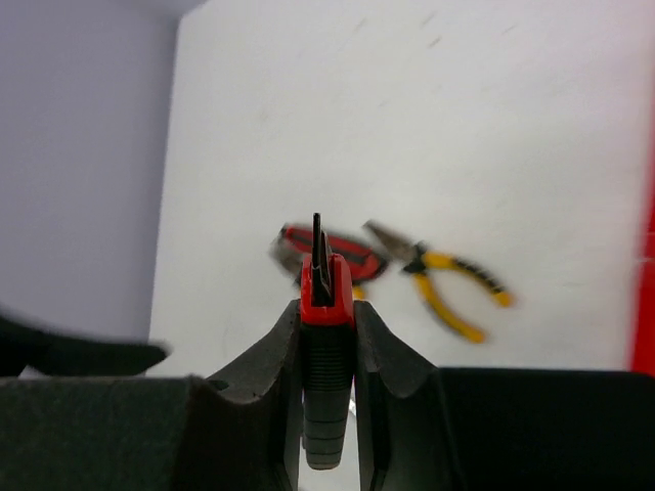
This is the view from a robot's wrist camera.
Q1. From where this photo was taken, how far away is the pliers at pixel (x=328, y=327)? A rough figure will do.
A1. 12cm.

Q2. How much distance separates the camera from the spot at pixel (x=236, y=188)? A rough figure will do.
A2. 59cm.

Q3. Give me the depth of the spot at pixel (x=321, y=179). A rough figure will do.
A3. 47cm.

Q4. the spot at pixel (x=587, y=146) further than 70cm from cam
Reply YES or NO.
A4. NO.

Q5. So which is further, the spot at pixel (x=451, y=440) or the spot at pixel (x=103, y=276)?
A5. The spot at pixel (x=103, y=276).

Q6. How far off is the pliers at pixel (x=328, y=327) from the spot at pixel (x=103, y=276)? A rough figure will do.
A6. 75cm.

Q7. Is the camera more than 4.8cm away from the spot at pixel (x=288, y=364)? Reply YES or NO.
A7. YES.

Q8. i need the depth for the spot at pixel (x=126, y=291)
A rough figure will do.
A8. 77cm.

